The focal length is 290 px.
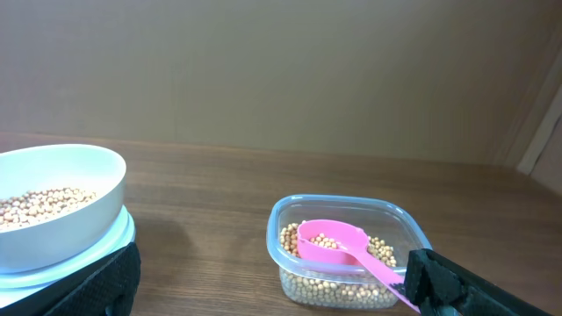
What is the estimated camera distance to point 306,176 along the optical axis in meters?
0.535

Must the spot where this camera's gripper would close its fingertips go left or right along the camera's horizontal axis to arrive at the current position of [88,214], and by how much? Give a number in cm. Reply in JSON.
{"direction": "left", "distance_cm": 17.2}

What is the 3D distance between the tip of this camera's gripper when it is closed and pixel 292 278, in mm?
195

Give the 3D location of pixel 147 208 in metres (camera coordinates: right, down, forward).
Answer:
(-0.191, 0.075, 0.417)

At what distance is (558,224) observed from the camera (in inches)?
17.86

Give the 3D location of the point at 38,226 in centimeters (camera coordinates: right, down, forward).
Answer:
(-19.2, 5.6, 22.6)

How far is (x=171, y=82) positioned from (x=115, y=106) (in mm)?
138

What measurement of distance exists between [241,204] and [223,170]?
11.1 cm

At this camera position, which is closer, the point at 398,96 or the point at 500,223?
the point at 500,223

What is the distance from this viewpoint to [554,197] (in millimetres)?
534

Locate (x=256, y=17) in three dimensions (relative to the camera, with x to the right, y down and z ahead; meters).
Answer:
(-0.039, -0.257, 0.523)

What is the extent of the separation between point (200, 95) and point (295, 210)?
36.3 cm

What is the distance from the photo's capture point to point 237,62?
0.558m

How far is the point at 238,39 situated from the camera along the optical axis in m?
0.540

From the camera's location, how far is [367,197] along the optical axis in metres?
0.489

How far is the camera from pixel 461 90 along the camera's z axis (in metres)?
0.577

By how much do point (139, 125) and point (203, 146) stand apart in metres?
0.145

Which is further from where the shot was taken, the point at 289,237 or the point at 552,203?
the point at 552,203

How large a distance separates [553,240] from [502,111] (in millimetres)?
289

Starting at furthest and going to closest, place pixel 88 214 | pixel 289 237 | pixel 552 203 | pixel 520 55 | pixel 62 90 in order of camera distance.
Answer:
pixel 62 90
pixel 520 55
pixel 552 203
pixel 289 237
pixel 88 214

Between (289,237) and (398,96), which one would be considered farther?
(398,96)

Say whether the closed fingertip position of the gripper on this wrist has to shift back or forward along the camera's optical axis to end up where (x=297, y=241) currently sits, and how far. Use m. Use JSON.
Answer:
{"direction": "forward", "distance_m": 0.222}

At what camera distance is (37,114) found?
61.0cm

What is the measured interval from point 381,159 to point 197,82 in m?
0.429

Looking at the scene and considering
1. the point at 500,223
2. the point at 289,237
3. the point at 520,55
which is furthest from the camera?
the point at 520,55

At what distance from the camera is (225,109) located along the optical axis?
60.0 cm

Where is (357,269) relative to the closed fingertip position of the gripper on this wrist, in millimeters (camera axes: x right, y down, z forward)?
(68, 61, 147)
